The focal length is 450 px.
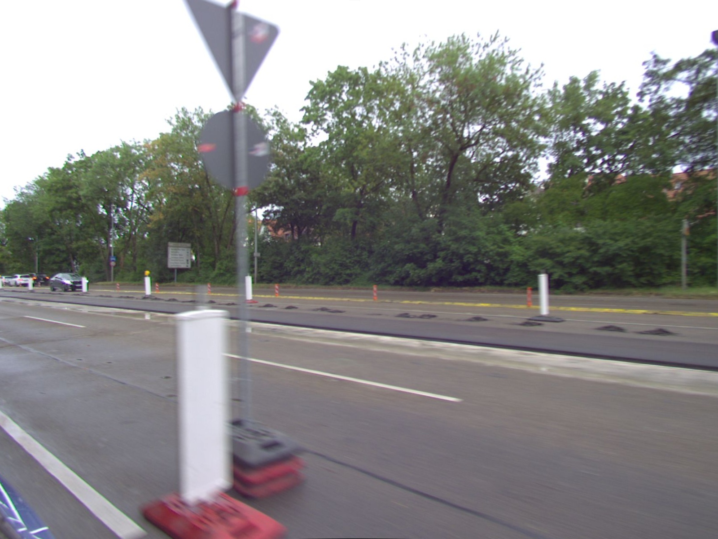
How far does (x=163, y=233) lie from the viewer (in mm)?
47732

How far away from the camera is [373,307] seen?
700 inches

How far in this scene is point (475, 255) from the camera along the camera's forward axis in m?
25.5

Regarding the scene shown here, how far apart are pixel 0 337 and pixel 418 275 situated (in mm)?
20382

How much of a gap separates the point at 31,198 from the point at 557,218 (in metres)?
73.9

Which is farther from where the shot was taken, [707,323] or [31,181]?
[31,181]

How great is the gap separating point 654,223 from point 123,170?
150 ft

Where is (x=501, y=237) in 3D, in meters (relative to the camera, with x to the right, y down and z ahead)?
(8.38, -1.82, 26.42)

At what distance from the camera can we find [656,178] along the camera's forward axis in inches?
969

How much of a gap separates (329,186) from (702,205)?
26.0m

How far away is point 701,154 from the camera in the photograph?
73.0 ft

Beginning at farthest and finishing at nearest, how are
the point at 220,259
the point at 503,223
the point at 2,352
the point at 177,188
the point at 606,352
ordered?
the point at 220,259, the point at 177,188, the point at 503,223, the point at 2,352, the point at 606,352

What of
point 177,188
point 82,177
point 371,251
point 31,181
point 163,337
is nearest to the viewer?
point 163,337

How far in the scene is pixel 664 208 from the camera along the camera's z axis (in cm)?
2386

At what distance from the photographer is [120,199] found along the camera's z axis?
50817 mm

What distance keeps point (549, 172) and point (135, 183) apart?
3937 cm

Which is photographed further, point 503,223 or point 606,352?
point 503,223

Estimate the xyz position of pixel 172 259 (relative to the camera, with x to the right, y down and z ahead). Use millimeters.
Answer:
(-19678, -1022, 47286)

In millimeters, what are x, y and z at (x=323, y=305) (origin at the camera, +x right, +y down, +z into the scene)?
(-1539, 1516, 19408)

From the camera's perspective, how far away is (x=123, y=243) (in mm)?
62553

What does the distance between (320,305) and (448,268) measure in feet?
32.0

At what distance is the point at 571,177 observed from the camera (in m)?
28.8

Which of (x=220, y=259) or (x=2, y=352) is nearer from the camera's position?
(x=2, y=352)
